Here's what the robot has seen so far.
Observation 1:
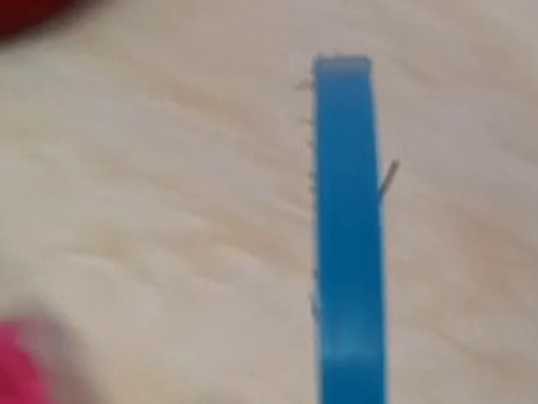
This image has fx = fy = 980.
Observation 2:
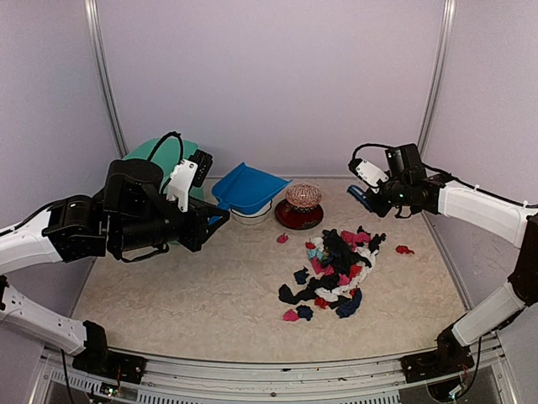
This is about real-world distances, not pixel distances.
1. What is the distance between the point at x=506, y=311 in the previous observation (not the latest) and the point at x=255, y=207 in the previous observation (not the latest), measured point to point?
10.1 centimeters.
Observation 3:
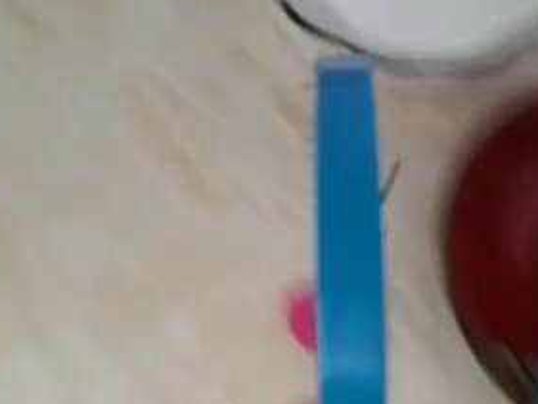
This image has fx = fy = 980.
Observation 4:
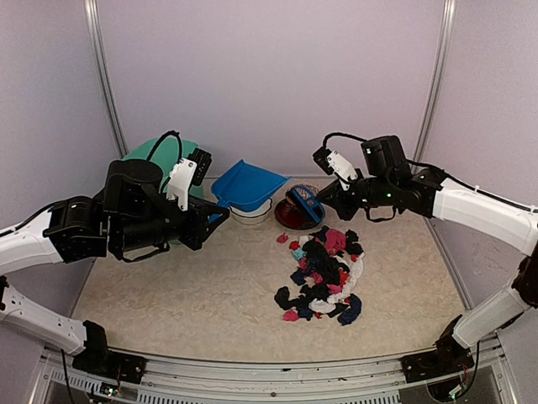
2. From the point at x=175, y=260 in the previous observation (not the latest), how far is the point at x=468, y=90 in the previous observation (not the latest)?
14.4 centimeters.
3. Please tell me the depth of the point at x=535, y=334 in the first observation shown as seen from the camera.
34.6 centimeters.
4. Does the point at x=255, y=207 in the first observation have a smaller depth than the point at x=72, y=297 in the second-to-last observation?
Yes.
